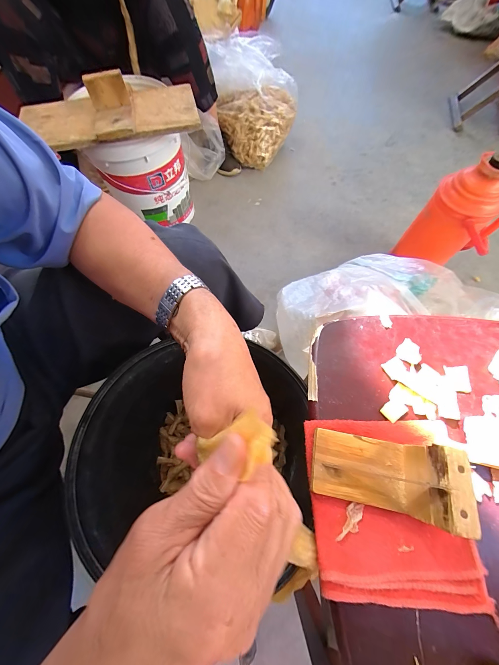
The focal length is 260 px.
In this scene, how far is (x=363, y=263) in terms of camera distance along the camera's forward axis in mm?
805

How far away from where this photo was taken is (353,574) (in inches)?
8.88

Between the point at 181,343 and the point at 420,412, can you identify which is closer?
the point at 181,343

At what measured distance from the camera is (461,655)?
215mm

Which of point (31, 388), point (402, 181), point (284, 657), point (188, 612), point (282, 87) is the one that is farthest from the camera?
point (402, 181)

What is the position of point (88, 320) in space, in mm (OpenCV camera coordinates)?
(-217, -16, 345)

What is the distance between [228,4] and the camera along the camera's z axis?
3.107 feet

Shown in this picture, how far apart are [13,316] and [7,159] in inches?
8.02

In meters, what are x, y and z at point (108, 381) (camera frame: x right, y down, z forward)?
(-0.195, 0.068, 0.356)

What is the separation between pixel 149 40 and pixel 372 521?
3.922 ft

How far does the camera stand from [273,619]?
564 millimetres

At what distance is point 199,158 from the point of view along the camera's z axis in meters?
0.990

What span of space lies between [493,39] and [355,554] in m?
2.942

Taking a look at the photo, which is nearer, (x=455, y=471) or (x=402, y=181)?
(x=455, y=471)

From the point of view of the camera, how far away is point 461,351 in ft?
1.067

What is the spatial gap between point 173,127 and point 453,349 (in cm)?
70.8

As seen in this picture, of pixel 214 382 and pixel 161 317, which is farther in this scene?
pixel 161 317

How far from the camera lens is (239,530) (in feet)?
0.362

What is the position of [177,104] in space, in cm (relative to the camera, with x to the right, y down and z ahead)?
(-17.8, -56.4, 63.3)

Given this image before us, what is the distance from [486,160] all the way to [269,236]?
62.9 cm

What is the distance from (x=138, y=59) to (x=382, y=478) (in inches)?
47.75

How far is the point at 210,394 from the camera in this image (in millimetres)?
173

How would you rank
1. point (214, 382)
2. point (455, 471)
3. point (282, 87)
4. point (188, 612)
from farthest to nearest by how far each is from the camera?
1. point (282, 87)
2. point (455, 471)
3. point (214, 382)
4. point (188, 612)
